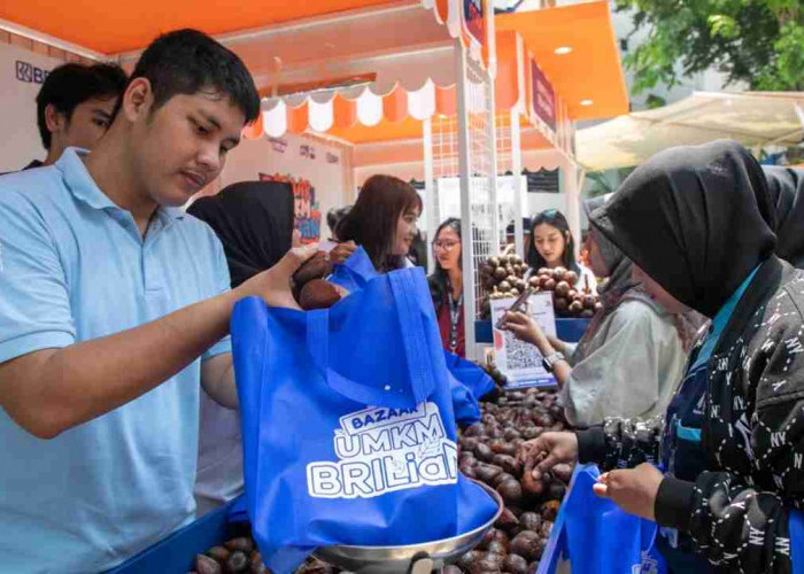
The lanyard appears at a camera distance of 4.1 metres.
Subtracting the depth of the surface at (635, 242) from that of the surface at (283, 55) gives 2.2 metres.
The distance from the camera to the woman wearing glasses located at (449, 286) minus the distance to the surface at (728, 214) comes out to 2.5 metres.
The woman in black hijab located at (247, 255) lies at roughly 2.4 metres from the camera.
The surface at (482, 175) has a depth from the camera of 4.5 metres.
